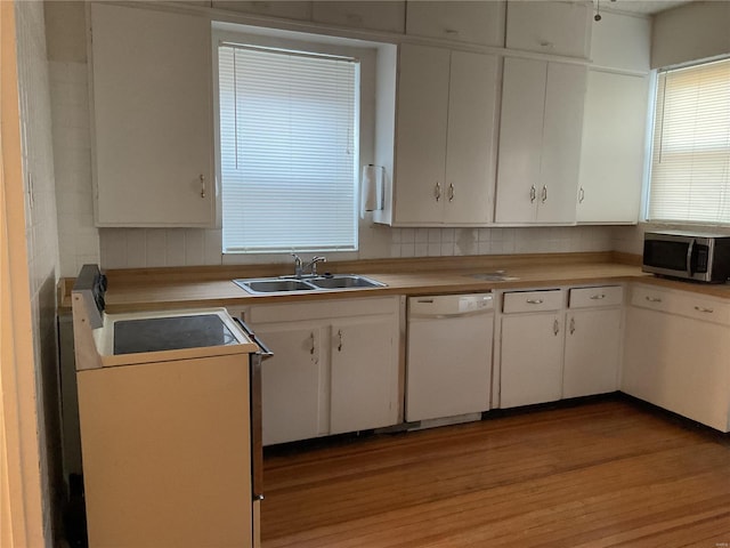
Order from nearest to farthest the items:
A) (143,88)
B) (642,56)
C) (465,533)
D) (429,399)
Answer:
(465,533) < (143,88) < (429,399) < (642,56)

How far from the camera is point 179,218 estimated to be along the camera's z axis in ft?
9.86

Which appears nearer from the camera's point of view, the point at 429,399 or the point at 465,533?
the point at 465,533

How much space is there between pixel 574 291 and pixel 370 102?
5.87 ft

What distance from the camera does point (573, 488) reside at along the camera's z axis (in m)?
2.80

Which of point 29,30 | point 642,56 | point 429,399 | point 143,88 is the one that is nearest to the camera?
point 29,30

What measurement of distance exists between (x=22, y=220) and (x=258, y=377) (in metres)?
0.92

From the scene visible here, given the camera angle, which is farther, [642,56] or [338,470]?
[642,56]

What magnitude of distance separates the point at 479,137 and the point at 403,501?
2.24 metres

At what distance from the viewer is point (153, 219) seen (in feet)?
9.71

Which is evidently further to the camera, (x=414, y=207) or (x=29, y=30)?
(x=414, y=207)

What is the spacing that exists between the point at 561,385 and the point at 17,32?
3447 mm

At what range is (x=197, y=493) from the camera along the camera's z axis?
1.99 m

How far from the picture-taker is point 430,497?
2.71 metres

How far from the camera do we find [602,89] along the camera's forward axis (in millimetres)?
4082

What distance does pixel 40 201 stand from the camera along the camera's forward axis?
197 cm

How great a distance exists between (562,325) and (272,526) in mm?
2224

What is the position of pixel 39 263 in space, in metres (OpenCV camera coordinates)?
(-1.02, -0.03, 1.80)

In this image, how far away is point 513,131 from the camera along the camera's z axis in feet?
12.3

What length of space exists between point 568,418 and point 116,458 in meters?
2.81

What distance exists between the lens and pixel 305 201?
3617 mm

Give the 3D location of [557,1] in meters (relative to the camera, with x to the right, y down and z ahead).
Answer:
(1.26, -1.78, 3.76)

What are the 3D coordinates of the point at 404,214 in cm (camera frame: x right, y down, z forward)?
(24, -37, 354)
